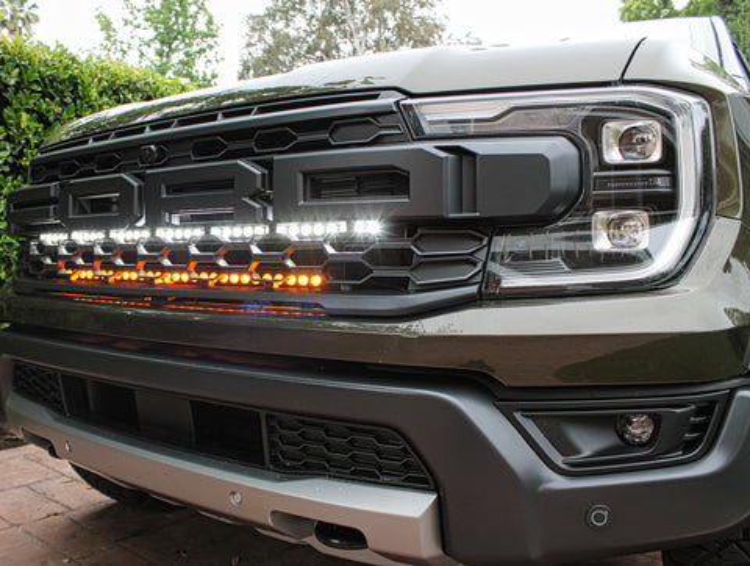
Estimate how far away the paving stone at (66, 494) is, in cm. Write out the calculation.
Edge pixels: (31, 487), (111, 500)
Actual size: about 37.8 cm
Size in pixels = sqrt((111 - 31)^2 + (500 - 487)^2) = 81 px
Focal length: about 680 px
Distance = focal length * actual size / size in pixels = 680 * 37.8 / 81 = 317.3 cm
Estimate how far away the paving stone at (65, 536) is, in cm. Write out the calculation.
Edge pixels: (23, 547), (110, 538)
Actual size: about 34.8 cm
Size in pixels = sqrt((110 - 23)^2 + (547 - 538)^2) = 87 px
Distance = focal length * actual size / size in pixels = 680 * 34.8 / 87 = 272.0 cm
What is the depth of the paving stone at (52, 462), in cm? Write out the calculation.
Edge pixels: (20, 448), (78, 480)
Actual size: about 35.3 cm
Size in pixels = sqrt((78 - 20)^2 + (480 - 448)^2) = 66 px
Distance = focal length * actual size / size in pixels = 680 * 35.3 / 66 = 363.7 cm
